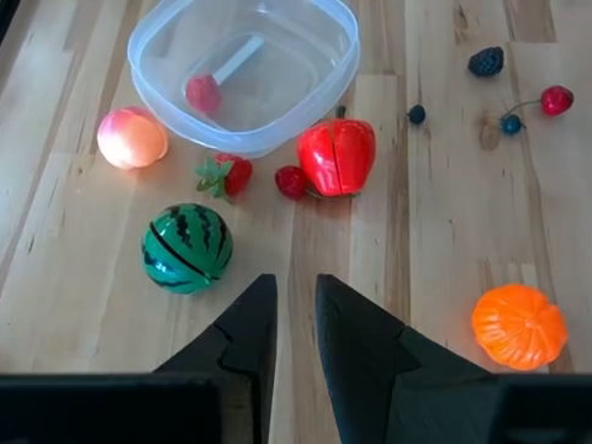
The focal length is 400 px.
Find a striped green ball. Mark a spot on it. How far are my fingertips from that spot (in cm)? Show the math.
Where the fingertips would meet: at (304, 295), depth: about 11.0 cm
Striped green ball: at (188, 242), depth: about 25.0 cm
Ahead = object depth - fingertip depth = 25.0 - 11.0 = 14.0 cm
Right of the fingertips: about -6.0 cm
Down from the fingertips: about -0.9 cm
Straight-line distance = sqrt(ahead^2 + right^2 + down^2) = sqrt(14.0^2 + (-6.0)^2 + (-0.9)^2) = 15.3 cm
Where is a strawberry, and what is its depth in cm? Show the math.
Pixel: (227, 170)
Opposite edges: (196, 170), (248, 180)
Apparent size = sqrt((248 - 196)^2 + (180 - 170)^2) = 53 px
True size: about 4.1 cm
Depth = focal length * true size / apparent size = 400 * 4.1 / 53 = 30.9 cm
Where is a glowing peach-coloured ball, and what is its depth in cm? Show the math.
Pixel: (131, 133)
Opposite edges: (99, 144), (166, 130)
Apparent size = sqrt((166 - 99)^2 + (144 - 130)^2) = 68 px
True size: about 5.3 cm
Depth = focal length * true size / apparent size = 400 * 5.3 / 68 = 31.2 cm
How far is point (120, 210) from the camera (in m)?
0.326
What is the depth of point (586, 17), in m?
0.360
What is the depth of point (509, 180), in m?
0.309
